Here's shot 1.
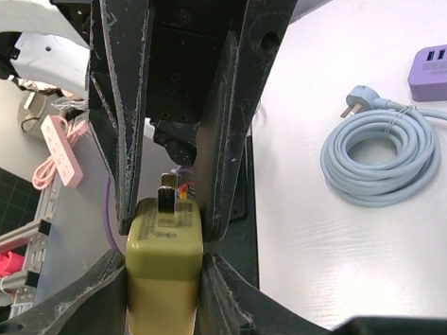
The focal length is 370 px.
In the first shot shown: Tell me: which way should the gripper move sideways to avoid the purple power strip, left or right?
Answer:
left
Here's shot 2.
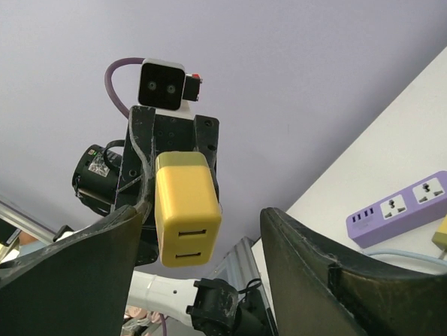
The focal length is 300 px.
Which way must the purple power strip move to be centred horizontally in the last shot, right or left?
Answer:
left
